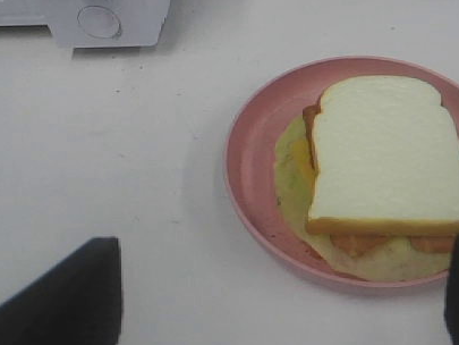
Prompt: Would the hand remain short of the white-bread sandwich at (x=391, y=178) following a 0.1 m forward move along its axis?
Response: yes

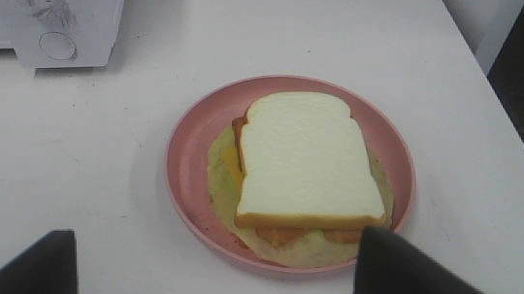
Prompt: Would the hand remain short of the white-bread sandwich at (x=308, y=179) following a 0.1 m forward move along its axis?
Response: yes

